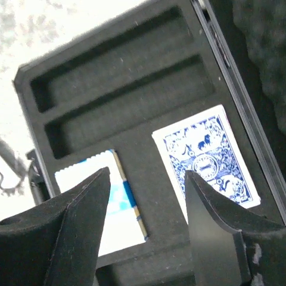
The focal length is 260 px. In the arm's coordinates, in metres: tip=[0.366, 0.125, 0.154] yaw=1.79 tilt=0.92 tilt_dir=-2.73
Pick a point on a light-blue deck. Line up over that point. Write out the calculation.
Light-blue deck: pixel (128, 202)
Going straight down, the gripper lands at: (173, 165)
Offset right in the picture ≈ -0.042 m
Offset up in the picture ≈ -0.036 m
Picture right, in the arm's axes = (cos(yaw), sin(yaw)) = (cos(1.79), sin(1.79)) = (-0.217, 0.976)
Picture up, in the arm's axes = (-sin(yaw), cos(yaw)) = (-0.976, -0.217)
Move = offset right · picture right + offset up · picture up = -0.042 · (-0.217, 0.976) + (-0.036) · (-0.976, -0.217) = (0.044, -0.033) m
New position = tip + move = (0.366, 0.125) + (0.044, -0.033) = (0.410, 0.092) m
Length of the move = √(0.044² + (-0.033)²) = 0.055 m
Lined up to begin with (within 0.02 m)? 0.055 ≥ 0.02, so no
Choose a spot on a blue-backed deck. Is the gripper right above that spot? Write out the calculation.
Blue-backed deck: pixel (205, 157)
Going straight down, the gripper lands at: (173, 165)
Offset right in the picture ≈ 0.028 m
Offset up in the picture ≈ 0.007 m
Picture right, in the arm's axes = (cos(yaw), sin(yaw)) = (cos(1.79), sin(1.79)) = (-0.217, 0.976)
Picture up, in the arm's axes = (-sin(yaw), cos(yaw)) = (-0.976, -0.217)
Move = offset right · picture right + offset up · picture up = 0.028 · (-0.217, 0.976) + 0.007 · (-0.976, -0.217) = (-0.013, 0.026) m
New position = tip + move = (0.366, 0.125) + (-0.013, 0.026) = (0.353, 0.151) m
Length of the move = √((-0.013)² + 0.026²) = 0.029 m
Lined up (within 0.02 m)? 0.029 ≥ 0.02, so no
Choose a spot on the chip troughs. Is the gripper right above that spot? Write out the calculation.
Chip troughs: pixel (125, 89)
Going straight down, the gripper lands at: (173, 165)
Offset right in the picture ≈ -0.051 m
Offset up in the picture ≈ 0.073 m
Picture right, in the arm's axes = (cos(yaw), sin(yaw)) = (cos(1.79), sin(1.79)) = (-0.217, 0.976)
Picture up, in the arm's axes = (-sin(yaw), cos(yaw)) = (-0.976, -0.217)
Move = offset right · picture right + offset up · picture up = -0.051 · (-0.217, 0.976) + 0.073 · (-0.976, -0.217) = (-0.060, -0.066) m
New position = tip + move = (0.366, 0.125) + (-0.060, -0.066) = (0.306, 0.059) m
Length of the move = √((-0.060)² + (-0.066)²) = 0.089 m
Lined up (within 0.02 m)? 0.089 ≥ 0.02, so no
